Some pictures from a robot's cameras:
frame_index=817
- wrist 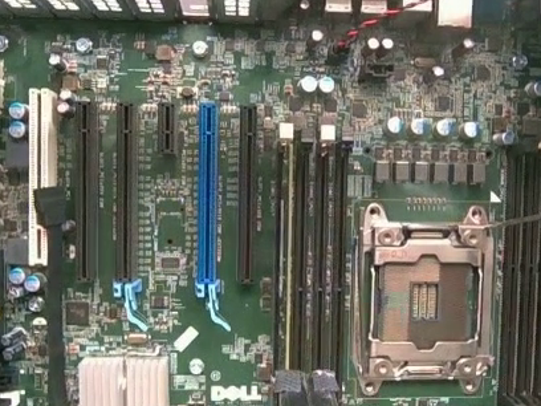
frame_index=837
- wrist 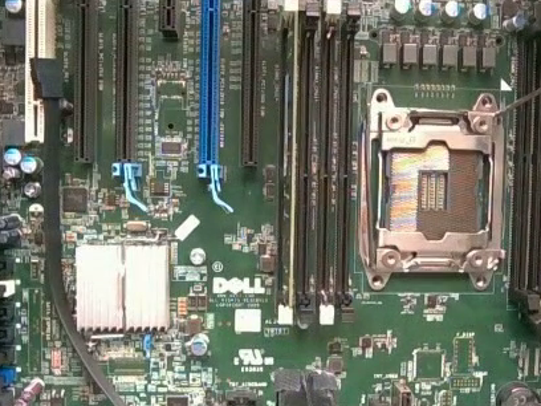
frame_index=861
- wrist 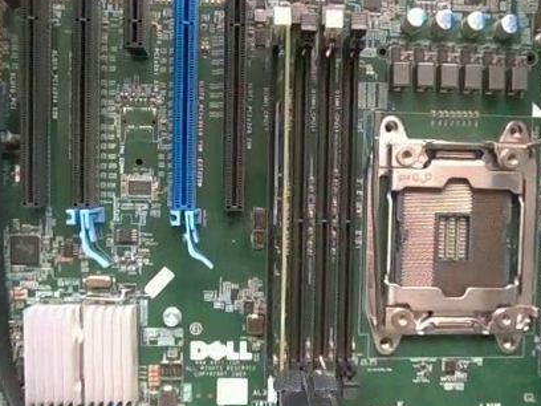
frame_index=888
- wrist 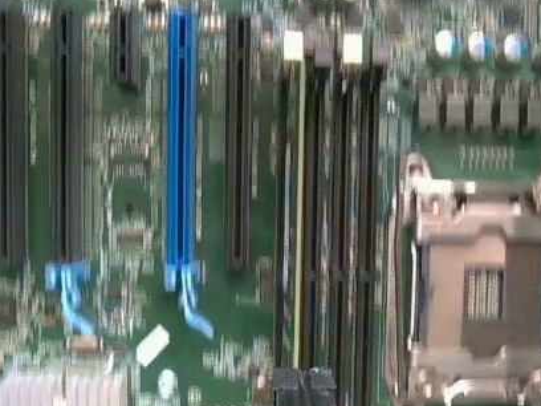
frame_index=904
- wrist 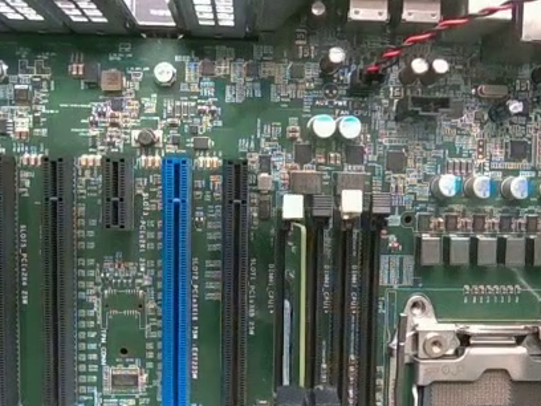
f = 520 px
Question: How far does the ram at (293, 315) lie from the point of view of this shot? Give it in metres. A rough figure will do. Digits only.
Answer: 0.19

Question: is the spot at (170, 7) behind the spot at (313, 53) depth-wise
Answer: No

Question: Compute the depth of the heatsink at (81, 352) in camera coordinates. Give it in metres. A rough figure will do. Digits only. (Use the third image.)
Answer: 0.21

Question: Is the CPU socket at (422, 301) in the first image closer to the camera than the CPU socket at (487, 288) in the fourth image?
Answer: No

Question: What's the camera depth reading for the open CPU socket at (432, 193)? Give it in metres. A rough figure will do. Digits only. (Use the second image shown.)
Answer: 0.27

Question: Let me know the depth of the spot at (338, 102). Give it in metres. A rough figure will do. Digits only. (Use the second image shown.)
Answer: 0.27

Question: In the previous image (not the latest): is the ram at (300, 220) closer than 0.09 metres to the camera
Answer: No

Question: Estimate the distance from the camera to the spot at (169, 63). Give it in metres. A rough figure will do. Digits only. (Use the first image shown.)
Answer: 0.27

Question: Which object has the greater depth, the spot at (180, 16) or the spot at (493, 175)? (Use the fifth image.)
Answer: spot at (493, 175)

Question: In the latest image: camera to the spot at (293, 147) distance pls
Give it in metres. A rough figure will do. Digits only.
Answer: 0.19

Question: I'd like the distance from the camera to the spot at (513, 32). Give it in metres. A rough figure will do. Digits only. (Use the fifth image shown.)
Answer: 0.17

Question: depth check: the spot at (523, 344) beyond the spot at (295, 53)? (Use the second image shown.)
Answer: Yes

